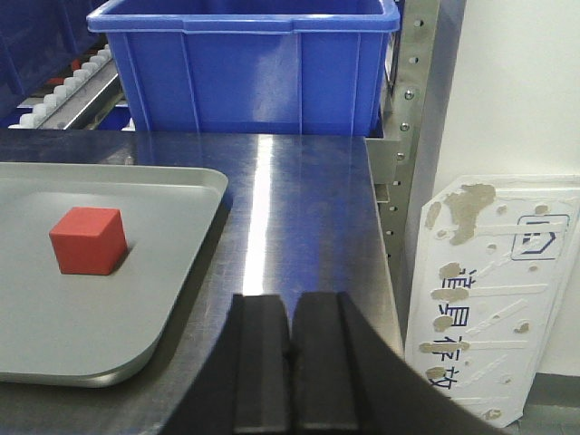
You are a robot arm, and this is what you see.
the spot at (x=447, y=33) z distance from camera: 0.722 metres
the white board seen at (x=493, y=289) → the spot at (x=253, y=164) length: 0.623 metres
camera range to the white board seen at (x=493, y=289): 0.883 metres
the spot at (x=454, y=321) compared to the spot at (x=337, y=391), nearer: The spot at (x=337, y=391)
the spot at (x=87, y=377) distance from viewpoint: 0.235 metres
the spot at (x=65, y=268) distance to camera: 0.322 metres
estimated 3D distance, the spot at (x=26, y=277) to the spot at (x=65, y=268): 0.031 metres
